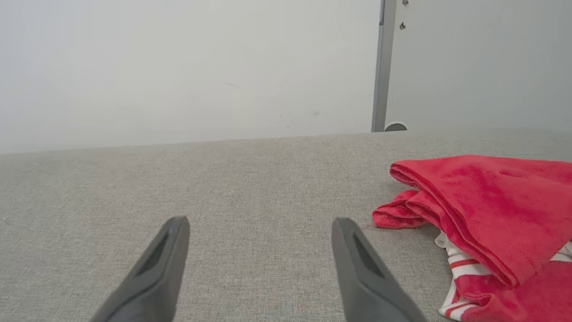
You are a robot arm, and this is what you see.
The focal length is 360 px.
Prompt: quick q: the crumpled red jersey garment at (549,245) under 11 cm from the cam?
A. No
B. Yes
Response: A. No

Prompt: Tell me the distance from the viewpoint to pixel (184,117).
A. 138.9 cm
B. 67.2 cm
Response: B. 67.2 cm

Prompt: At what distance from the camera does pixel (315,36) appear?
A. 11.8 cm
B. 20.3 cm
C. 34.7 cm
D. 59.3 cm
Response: D. 59.3 cm

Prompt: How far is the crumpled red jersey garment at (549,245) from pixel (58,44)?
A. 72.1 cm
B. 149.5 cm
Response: A. 72.1 cm

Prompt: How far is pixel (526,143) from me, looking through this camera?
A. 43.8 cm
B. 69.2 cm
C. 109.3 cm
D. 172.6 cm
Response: A. 43.8 cm

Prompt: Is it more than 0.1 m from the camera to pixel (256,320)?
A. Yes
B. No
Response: A. Yes

